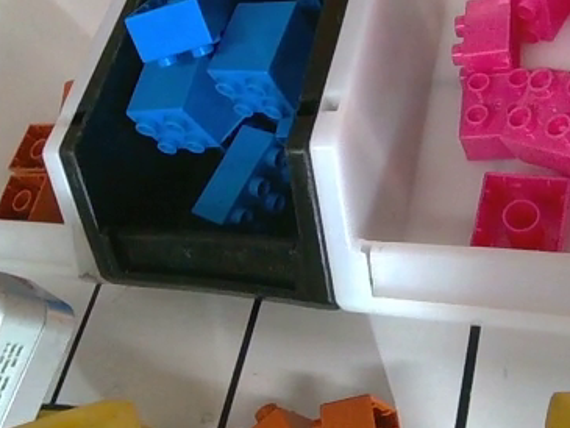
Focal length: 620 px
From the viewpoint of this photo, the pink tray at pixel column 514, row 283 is 0.195 m away.
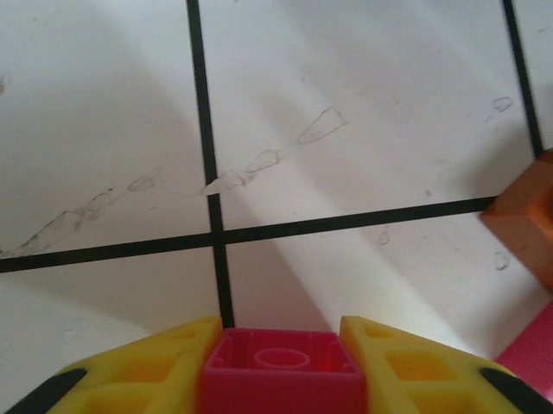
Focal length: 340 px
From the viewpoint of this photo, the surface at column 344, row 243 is 0.099 m away.
